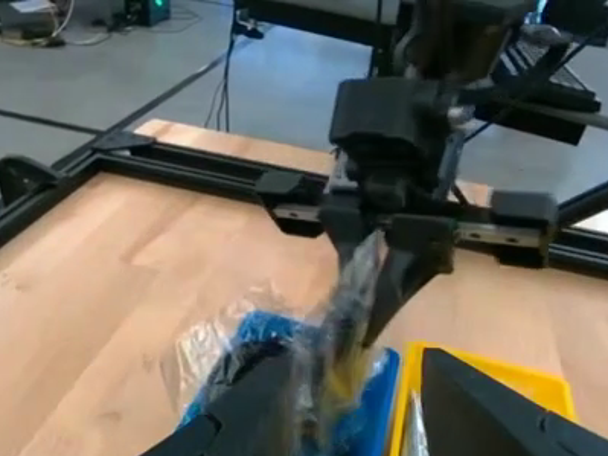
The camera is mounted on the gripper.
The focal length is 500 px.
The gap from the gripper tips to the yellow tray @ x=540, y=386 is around 28 centimetres.
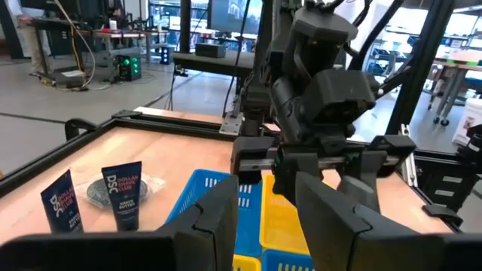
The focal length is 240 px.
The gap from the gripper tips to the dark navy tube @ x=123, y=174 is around 25 centimetres.
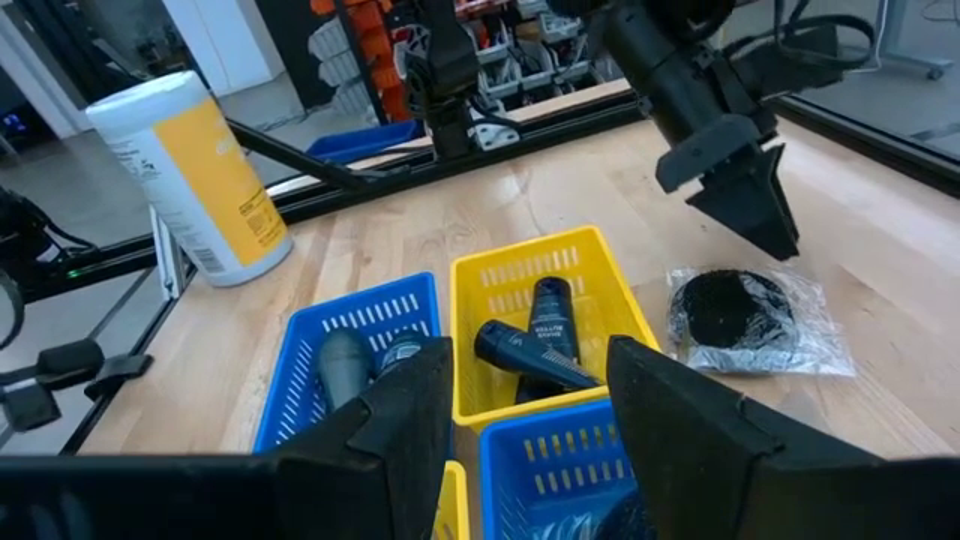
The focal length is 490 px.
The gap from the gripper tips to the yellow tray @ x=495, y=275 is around 26 centimetres.
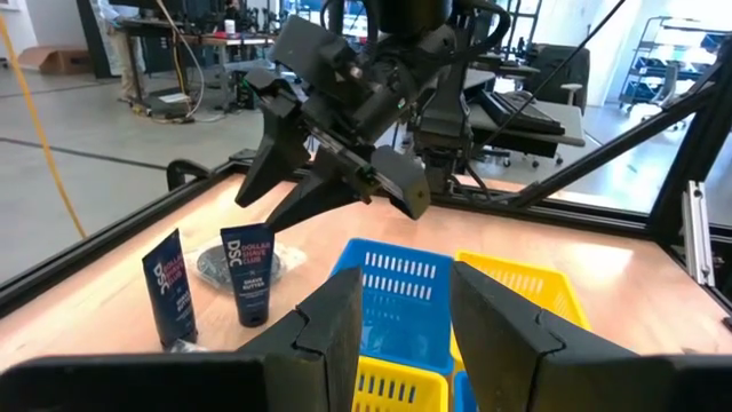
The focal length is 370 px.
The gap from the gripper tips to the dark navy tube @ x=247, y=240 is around 23 centimetres.
